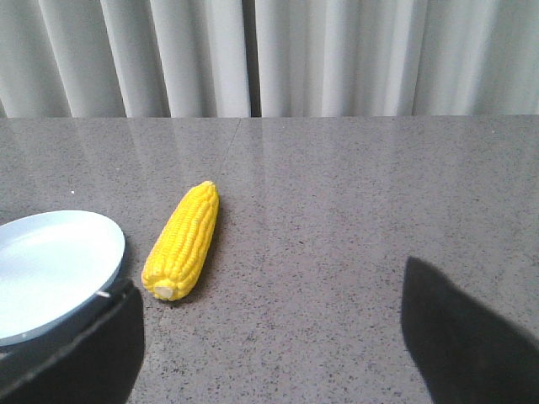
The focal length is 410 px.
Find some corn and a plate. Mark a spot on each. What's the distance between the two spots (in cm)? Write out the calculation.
Corn: pixel (173, 267), depth ≈ 37.3 cm
Plate: pixel (61, 256), depth ≈ 45.0 cm
Offset across the image ≈ 13.7 cm
Depth offset = 45.0 - 37.3 = 7.7 cm
Total distance = √(offset across the image² + depth offset²) = √(13.7² + 7.7²) = 15.7 cm
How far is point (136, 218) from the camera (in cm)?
50.9
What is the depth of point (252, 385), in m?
0.317
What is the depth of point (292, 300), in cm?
38.6
